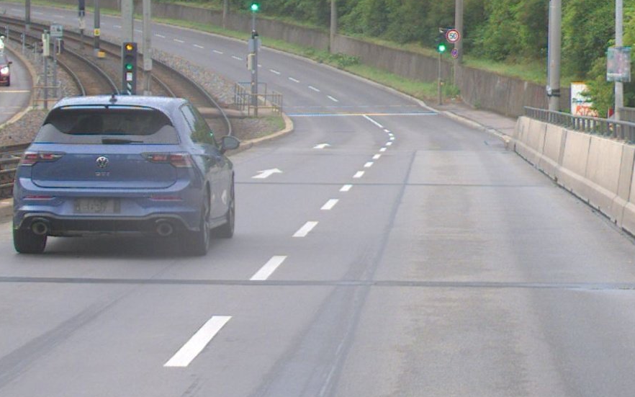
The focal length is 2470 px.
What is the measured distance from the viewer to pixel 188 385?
13.1 metres

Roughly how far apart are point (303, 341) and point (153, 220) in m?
6.07

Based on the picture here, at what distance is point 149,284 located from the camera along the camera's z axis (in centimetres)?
1955

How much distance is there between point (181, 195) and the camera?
2142cm

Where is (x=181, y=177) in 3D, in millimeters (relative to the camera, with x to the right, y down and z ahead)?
(-1179, -178, 21390)

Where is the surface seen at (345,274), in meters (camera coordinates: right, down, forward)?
(0.24, 0.63, 20.75)

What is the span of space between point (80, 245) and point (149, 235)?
2.01 ft

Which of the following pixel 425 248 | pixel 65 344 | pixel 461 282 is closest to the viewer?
pixel 65 344

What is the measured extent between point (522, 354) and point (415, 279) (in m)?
5.74

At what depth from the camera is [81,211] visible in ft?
69.0

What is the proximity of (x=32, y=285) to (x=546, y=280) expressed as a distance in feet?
13.9

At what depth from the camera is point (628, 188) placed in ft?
101

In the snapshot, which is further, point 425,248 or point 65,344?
point 425,248

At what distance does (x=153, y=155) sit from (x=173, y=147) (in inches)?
7.5

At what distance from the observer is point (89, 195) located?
21348 mm

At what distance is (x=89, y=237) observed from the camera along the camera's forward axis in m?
21.3

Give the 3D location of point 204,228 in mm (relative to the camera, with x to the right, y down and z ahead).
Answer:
(-972, 257, 21317)

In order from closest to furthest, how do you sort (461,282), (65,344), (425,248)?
1. (65,344)
2. (461,282)
3. (425,248)

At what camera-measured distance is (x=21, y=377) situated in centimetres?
1318

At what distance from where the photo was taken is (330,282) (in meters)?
19.9

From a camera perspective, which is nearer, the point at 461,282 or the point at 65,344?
the point at 65,344

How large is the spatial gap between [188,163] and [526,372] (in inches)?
321
